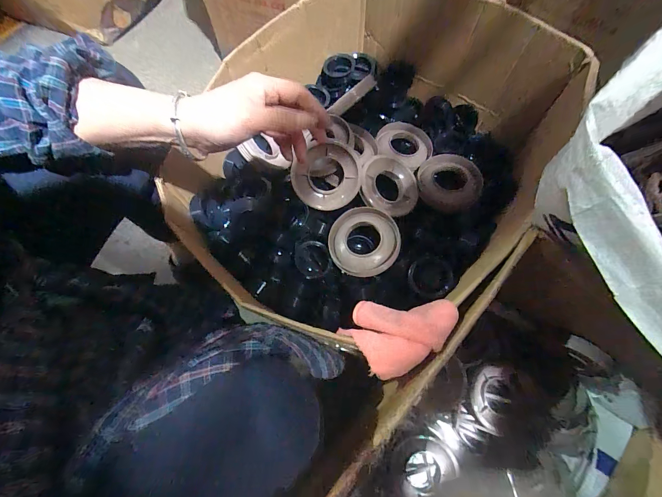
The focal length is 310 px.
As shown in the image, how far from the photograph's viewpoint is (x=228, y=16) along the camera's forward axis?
2.721ft

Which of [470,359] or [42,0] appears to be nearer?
[470,359]

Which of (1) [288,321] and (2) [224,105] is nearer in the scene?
(2) [224,105]

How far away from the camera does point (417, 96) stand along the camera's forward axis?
2.412 ft

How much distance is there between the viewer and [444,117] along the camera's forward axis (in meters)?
0.737

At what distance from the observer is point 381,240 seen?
548 mm

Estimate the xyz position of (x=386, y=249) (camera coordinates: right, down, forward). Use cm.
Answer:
(9.7, 0.2, 54.5)

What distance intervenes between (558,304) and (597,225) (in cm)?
39.9

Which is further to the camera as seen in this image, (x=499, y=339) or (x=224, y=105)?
(x=499, y=339)

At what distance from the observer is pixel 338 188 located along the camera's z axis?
581 millimetres

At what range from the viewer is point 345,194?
0.580 meters

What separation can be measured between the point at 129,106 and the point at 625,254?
425 mm

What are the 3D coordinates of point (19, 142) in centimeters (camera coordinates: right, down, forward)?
(-28.3, -9.6, 28.3)

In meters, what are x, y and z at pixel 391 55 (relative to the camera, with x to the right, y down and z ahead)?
(0.142, -0.454, 0.736)

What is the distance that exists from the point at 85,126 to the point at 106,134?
1.7 centimetres

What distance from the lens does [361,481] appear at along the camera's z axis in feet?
1.920

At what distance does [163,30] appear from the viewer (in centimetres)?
110.3

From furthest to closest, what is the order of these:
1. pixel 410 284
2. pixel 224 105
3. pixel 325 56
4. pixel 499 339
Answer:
pixel 325 56 > pixel 499 339 > pixel 410 284 > pixel 224 105

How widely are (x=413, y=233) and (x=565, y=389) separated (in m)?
0.382

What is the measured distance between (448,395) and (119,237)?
82.4cm

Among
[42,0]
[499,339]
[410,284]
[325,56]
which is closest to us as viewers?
[410,284]

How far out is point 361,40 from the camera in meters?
0.695

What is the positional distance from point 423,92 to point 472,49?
0.122 metres
